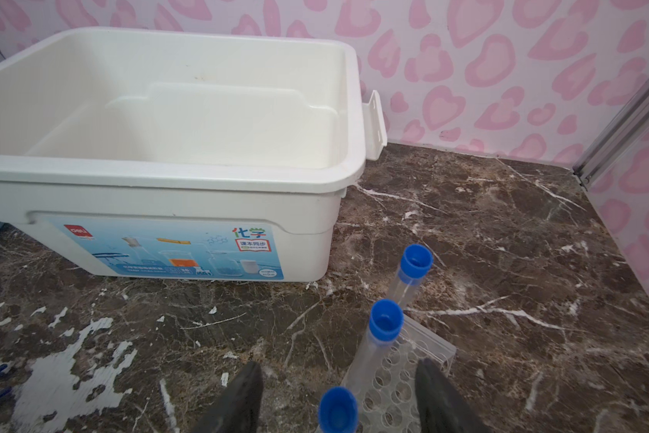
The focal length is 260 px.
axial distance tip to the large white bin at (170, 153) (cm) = 33.8
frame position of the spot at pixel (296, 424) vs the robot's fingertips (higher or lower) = lower
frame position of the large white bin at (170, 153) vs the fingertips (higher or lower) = higher
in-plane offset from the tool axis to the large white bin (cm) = left by 24.7, up by 0.3
